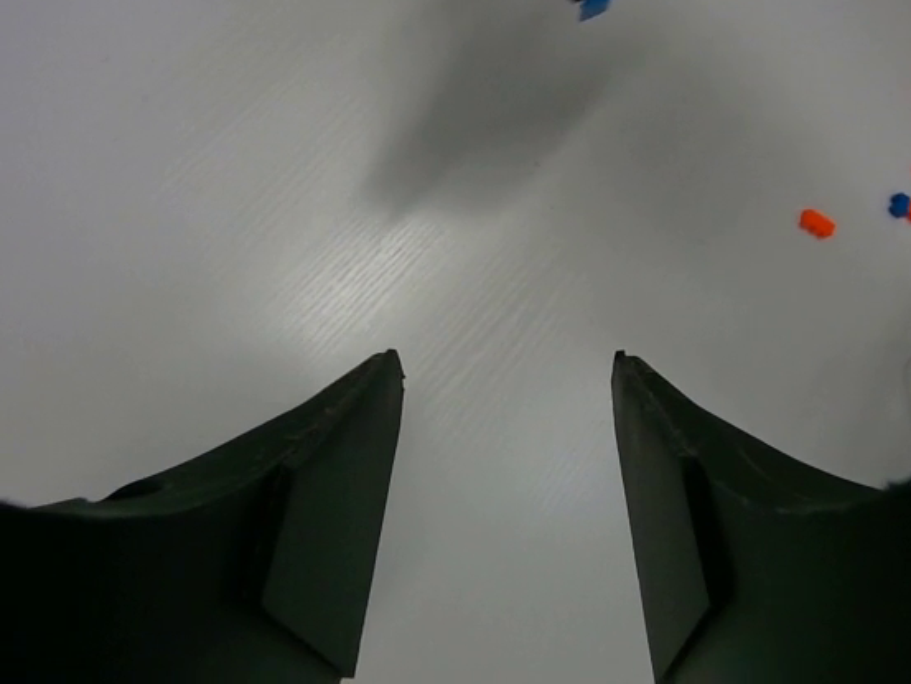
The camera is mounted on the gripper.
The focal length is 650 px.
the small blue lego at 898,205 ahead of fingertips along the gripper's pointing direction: 10 inches
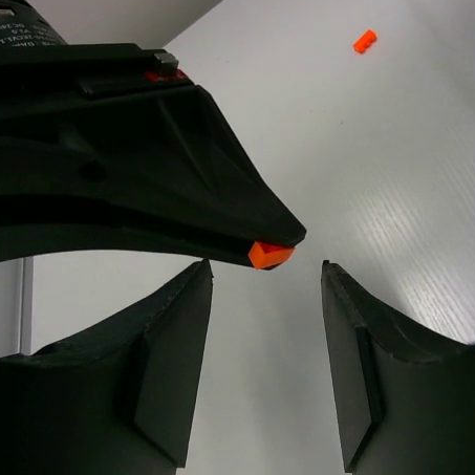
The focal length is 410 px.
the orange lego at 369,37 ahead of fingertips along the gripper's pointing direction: 13 inches
